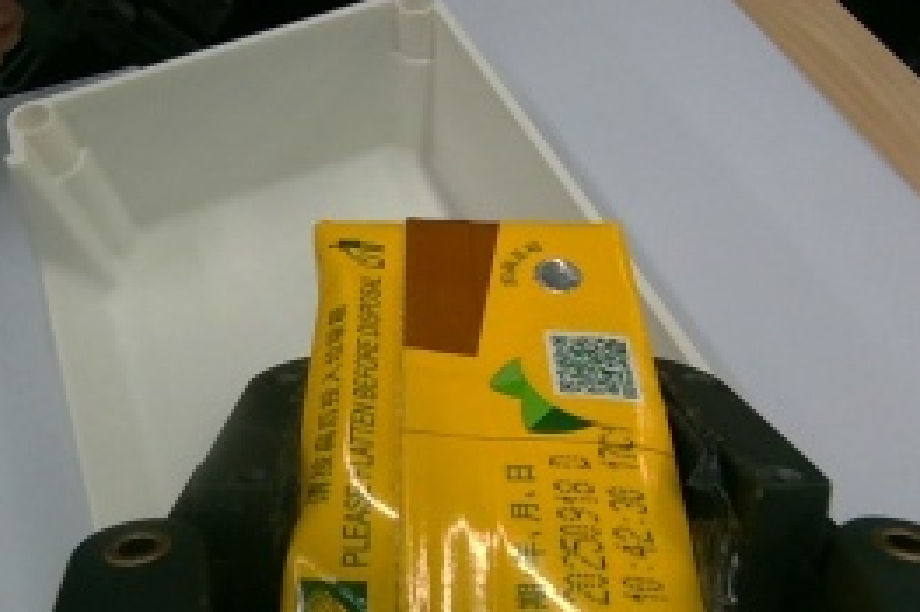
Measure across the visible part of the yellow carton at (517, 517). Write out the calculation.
Real span ≈ 3.9 cm
Endpoints: (302, 517), (683, 517)
Span in the image = 683 - 302 = 381 px
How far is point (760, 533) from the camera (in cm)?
7.5
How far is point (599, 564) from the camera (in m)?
0.07
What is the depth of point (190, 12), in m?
0.40
